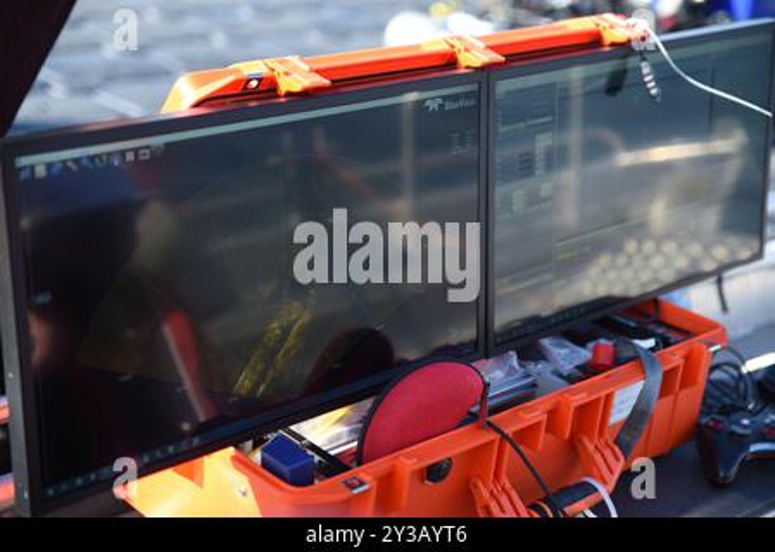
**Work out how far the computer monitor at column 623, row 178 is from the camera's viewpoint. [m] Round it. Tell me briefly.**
Around 2.7 m.

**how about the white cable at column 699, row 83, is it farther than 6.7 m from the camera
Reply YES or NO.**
NO

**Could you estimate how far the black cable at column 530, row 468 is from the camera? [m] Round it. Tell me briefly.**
About 2.5 m.

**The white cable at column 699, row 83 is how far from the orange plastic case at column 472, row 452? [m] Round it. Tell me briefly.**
Somewhere around 0.6 m.

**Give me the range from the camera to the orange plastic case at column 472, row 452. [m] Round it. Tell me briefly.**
Depth: 2.5 m.

